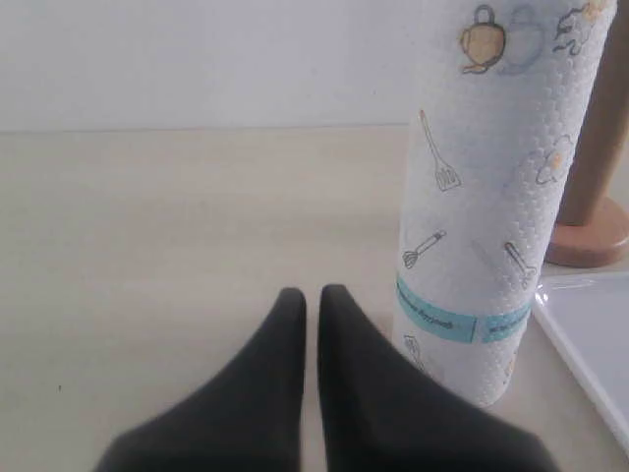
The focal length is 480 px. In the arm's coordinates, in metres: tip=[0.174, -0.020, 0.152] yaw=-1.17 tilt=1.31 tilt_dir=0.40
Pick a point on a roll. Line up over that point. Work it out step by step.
Roll: pixel (491, 197)
Where the gripper would land: below the picture
Offset right in the picture: about 0.080 m
Offset up in the picture: about 0.106 m
Picture right, in the arm's axes = (cos(yaw), sin(yaw)) = (cos(-1.17), sin(-1.17)) = (0.390, -0.921)
Picture up, in the arm's axes = (-sin(yaw), cos(yaw)) = (0.921, 0.390)
Move = offset right * picture right + offset up * picture up = 0.080 * (0.390, -0.921) + 0.106 * (0.921, 0.390) = (0.129, -0.032) m
Goal = tip + move = (0.174, -0.020) + (0.129, -0.032) = (0.303, -0.052) m
Distance to move = sqrt(0.129^2 + (-0.032)^2) = 0.133 m
Lined up already (within 0.02 m)? 0.133 >= 0.02, so no
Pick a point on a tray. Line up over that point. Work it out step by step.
Tray: pixel (600, 344)
Where the gripper would land: below the picture
Offset right in the picture: about 0.204 m
Offset up in the picture: about 0.149 m
Picture right, in the arm's axes = (cos(yaw), sin(yaw)) = (cos(-1.17), sin(-1.17)) = (0.390, -0.921)
Picture up, in the arm's axes = (-sin(yaw), cos(yaw)) = (0.921, 0.390)
Move = offset right * picture right + offset up * picture up = 0.204 * (0.390, -0.921) + 0.149 * (0.921, 0.390) = (0.217, -0.130) m
Goal = tip + move = (0.174, -0.020) + (0.217, -0.130) = (0.391, -0.150) m
Distance to move = sqrt(0.217^2 + (-0.130)^2) = 0.253 m
Lined up already (within 0.02 m)? 0.253 >= 0.02, so no
